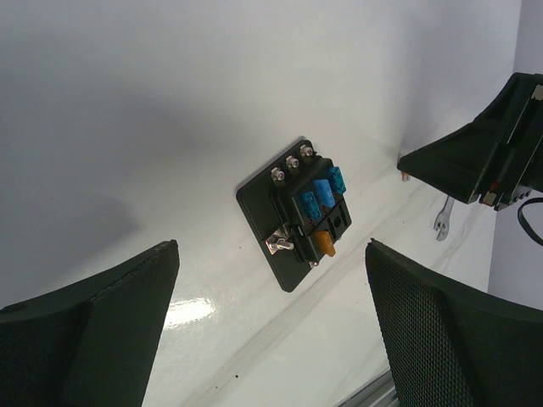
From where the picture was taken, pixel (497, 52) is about 486 mm away.
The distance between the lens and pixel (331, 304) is 267 mm.
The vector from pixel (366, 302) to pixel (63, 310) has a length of 273 mm.
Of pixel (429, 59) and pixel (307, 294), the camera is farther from pixel (429, 59).
